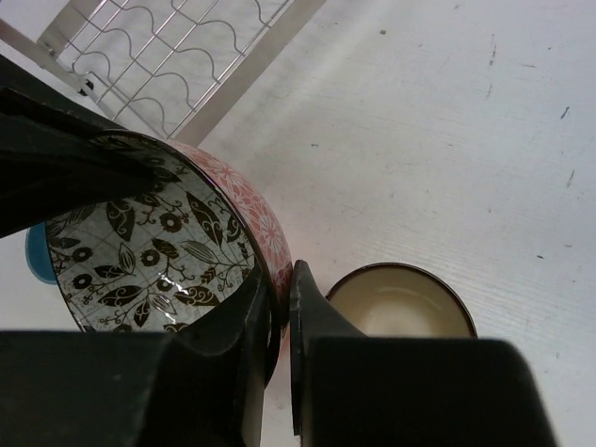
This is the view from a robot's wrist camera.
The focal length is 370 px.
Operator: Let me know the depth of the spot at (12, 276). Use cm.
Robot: approx. 47.5 centimeters
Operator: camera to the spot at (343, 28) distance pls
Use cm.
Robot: approx. 40.4 centimeters
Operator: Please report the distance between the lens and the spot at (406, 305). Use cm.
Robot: approx. 29.2 centimeters
